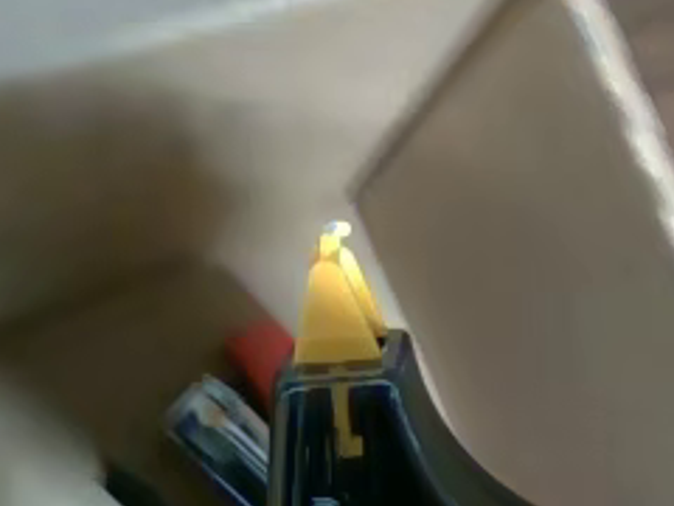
The distance between the camera and pixel [476, 305] comes out to 16 cm.
The distance between the camera and pixel [122, 293] comes out to 19 cm.
The distance between the camera and pixel [192, 493] comes out to 16 cm.
The distance between the camera and pixel [242, 161] comes out to 14 cm.
The distance between the camera and pixel [582, 156] comes out to 12 cm.
The distance between the camera and pixel [565, 178] comes out to 12 cm.
The range from the camera to pixel [23, 113] is 10 cm.
The distance from pixel [122, 293] to pixel [23, 113] is 9 cm.
